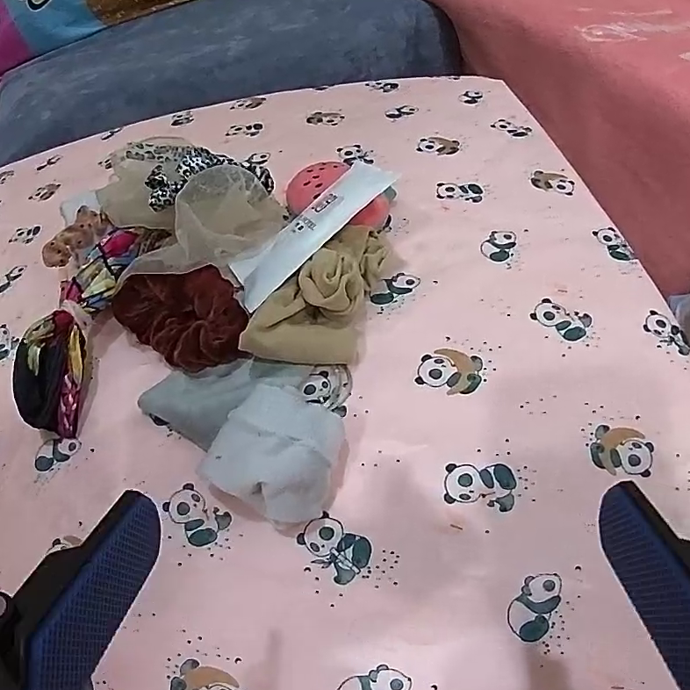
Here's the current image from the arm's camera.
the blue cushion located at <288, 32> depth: 0.711 meters
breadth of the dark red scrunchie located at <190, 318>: 0.056 meters
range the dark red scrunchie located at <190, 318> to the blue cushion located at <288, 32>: 0.603 meters
